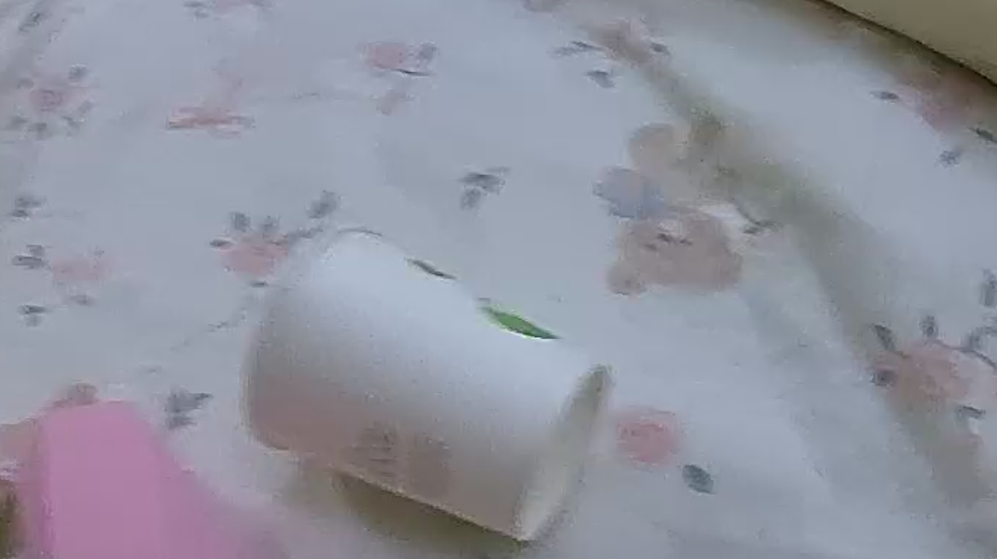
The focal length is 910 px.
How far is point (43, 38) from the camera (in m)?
0.42
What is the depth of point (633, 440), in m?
0.26
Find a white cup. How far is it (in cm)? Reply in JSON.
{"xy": [383, 370], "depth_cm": 22.1}
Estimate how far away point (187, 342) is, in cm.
30.2
